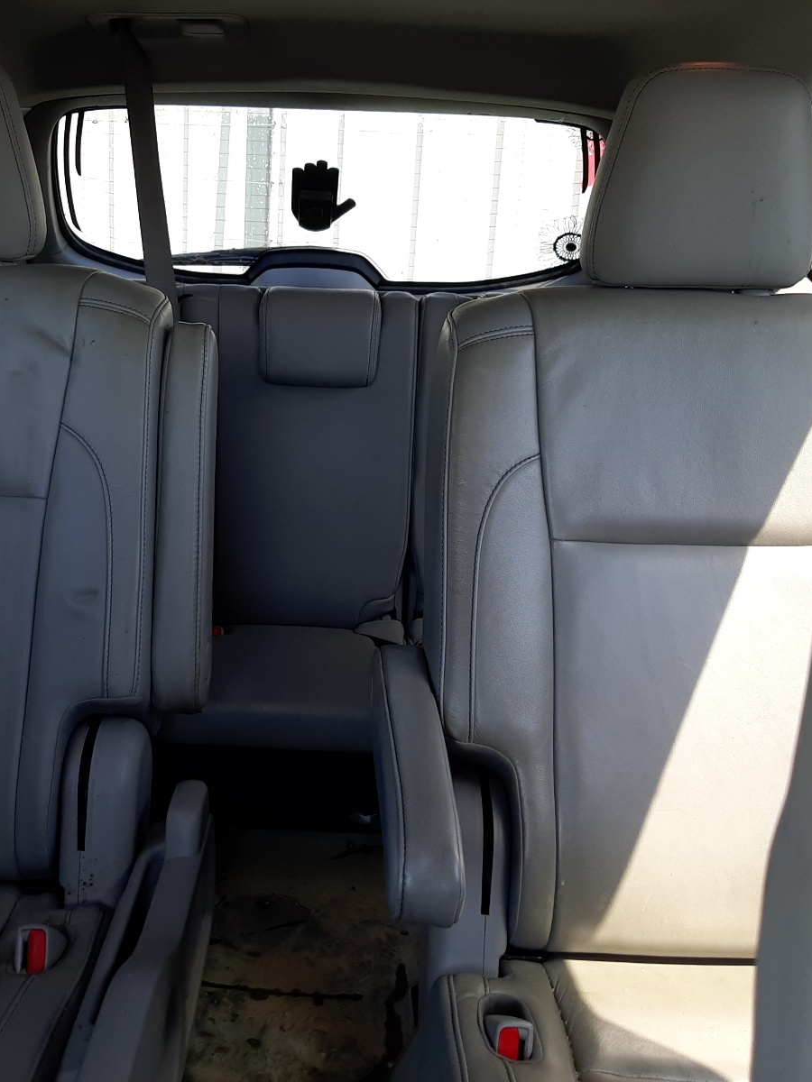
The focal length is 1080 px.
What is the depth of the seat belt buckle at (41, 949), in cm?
94.5
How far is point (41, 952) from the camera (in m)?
0.924
